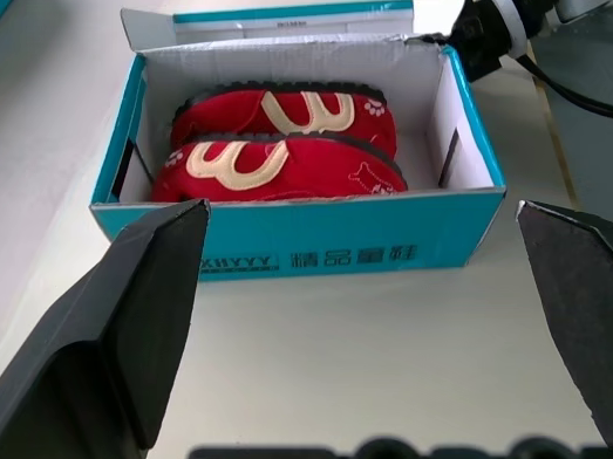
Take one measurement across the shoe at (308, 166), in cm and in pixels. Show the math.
Physical size ~ 14.5 cm
Edges: (162, 170), (395, 164)
Size in the image = sqrt((395 - 162)**2 + (170 - 164)**2) = 233 px
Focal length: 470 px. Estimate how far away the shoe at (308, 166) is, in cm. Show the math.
Distance = focal length * physical size / size in the image = 470 * 14.5 / 233 = 29.2 cm
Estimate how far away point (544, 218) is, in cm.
9.1
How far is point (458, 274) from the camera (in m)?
0.29
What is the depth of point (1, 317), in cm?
27.8
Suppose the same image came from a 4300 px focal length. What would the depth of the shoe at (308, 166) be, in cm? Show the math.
Distance = focal length * physical size / size in the image = 4300 * 14.5 / 233 = 267.6 cm
